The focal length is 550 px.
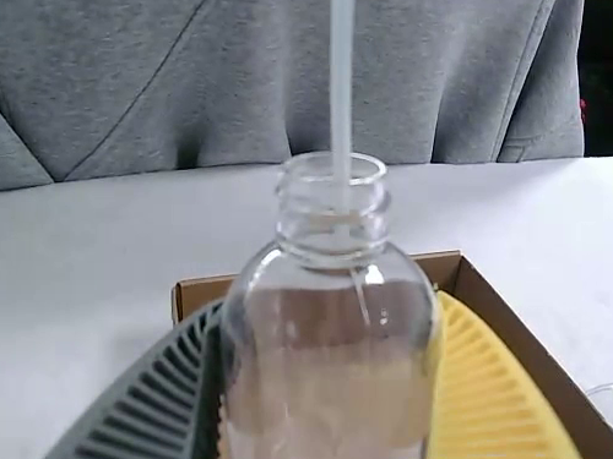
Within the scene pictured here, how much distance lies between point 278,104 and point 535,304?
0.236m

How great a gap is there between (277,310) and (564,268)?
1.115 feet

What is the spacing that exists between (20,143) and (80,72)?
0.255 feet

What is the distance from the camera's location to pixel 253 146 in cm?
45.9

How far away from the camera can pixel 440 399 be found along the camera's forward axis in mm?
96

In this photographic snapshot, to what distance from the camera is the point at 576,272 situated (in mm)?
383

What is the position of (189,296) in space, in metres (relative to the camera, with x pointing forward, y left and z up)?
(0.255, 0.054, -0.031)

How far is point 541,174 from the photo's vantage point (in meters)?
0.513

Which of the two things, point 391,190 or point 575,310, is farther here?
point 391,190

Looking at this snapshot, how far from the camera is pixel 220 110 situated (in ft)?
1.413

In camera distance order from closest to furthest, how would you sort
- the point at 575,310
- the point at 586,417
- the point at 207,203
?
1. the point at 586,417
2. the point at 575,310
3. the point at 207,203

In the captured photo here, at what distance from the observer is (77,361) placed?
29.9 cm

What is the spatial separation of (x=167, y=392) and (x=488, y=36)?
0.419m

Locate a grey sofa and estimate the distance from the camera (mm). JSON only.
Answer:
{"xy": [101, 49], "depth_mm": 376}

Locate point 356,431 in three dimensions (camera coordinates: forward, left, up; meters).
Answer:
(0.101, -0.009, -0.037)

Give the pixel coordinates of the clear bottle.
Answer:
(330, 380)

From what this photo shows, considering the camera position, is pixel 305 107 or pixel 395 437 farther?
pixel 305 107

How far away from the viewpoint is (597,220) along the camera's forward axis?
444 millimetres

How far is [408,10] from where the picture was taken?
0.415m
